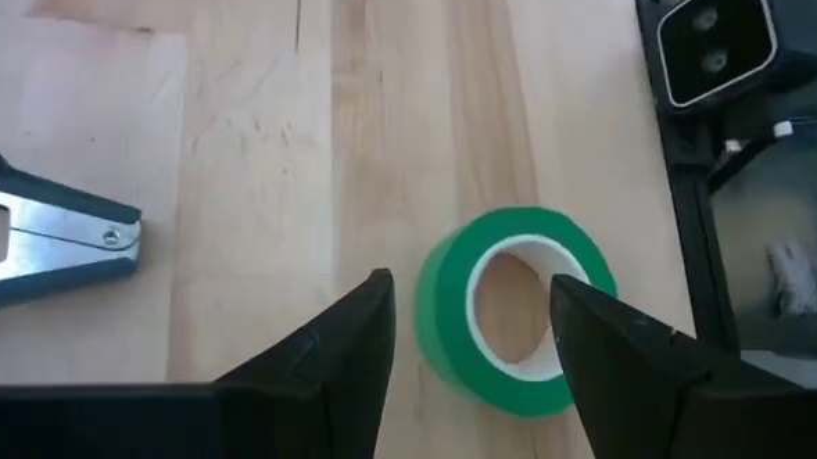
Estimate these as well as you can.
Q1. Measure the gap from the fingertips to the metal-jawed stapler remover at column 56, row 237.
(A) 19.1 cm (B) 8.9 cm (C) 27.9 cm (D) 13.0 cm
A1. D

